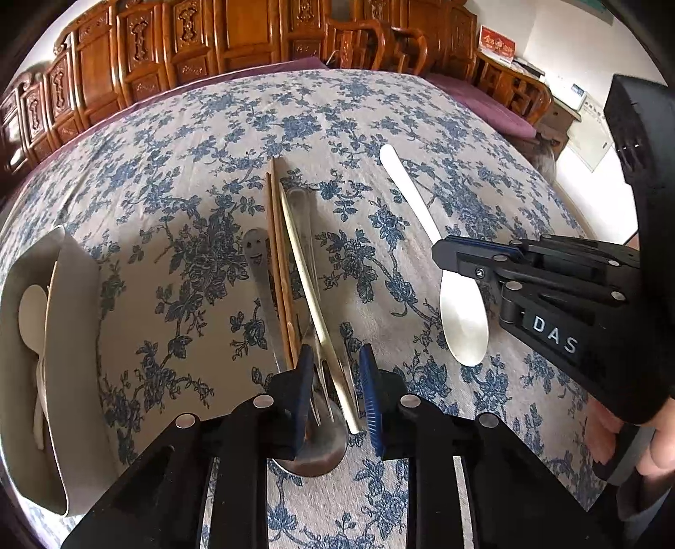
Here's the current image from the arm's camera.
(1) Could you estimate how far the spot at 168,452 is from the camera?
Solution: In this image, the depth of the spot at 168,452 is roughly 5.0 centimetres.
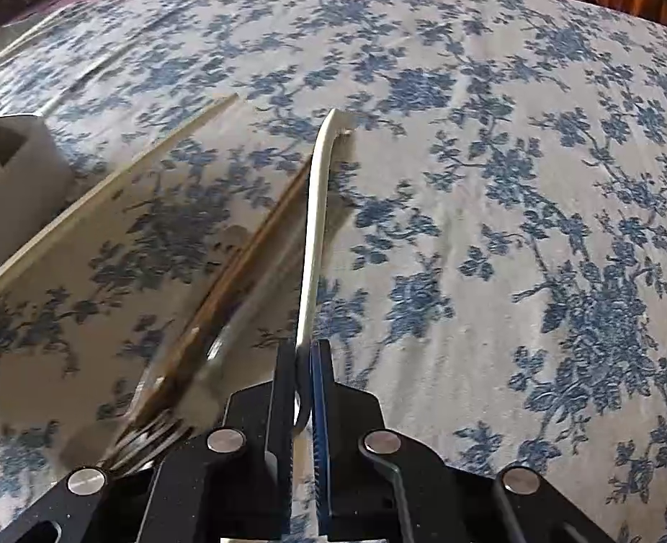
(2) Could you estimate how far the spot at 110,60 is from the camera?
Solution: In this image, the depth of the spot at 110,60 is roughly 40.2 centimetres.
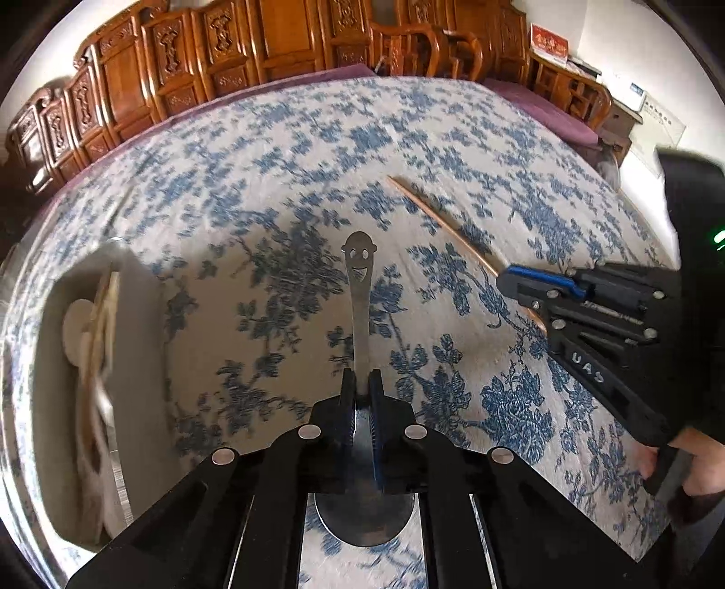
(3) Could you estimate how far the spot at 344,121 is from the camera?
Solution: In this image, the depth of the spot at 344,121 is roughly 30.1 centimetres.
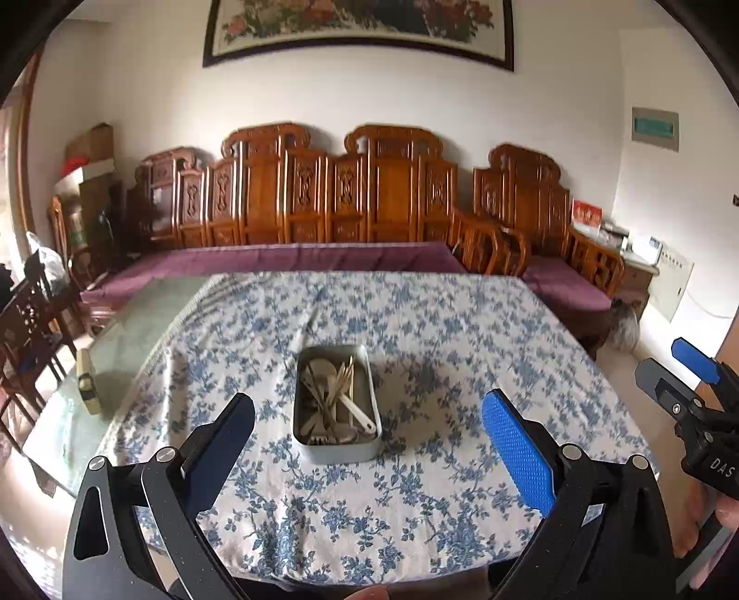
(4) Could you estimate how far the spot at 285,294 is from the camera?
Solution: In this image, the depth of the spot at 285,294 is roughly 75.9 centimetres.
